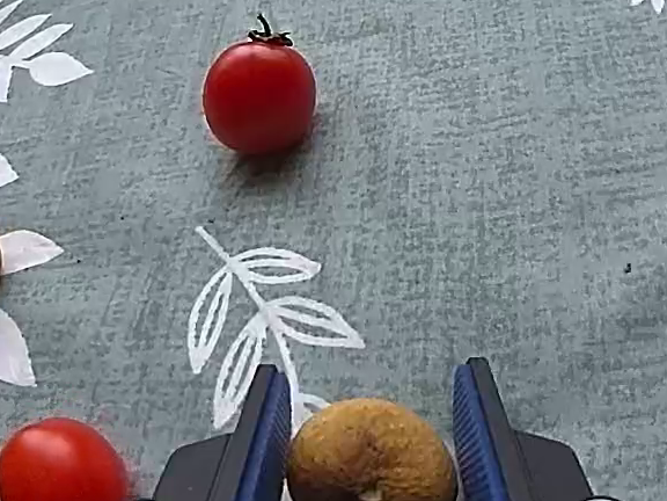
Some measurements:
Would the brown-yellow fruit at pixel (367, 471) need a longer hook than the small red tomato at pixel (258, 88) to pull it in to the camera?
no
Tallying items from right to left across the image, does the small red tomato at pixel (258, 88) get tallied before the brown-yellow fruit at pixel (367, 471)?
no
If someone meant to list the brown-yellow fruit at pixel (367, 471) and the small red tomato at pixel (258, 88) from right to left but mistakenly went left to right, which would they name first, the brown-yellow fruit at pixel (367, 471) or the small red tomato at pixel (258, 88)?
the small red tomato
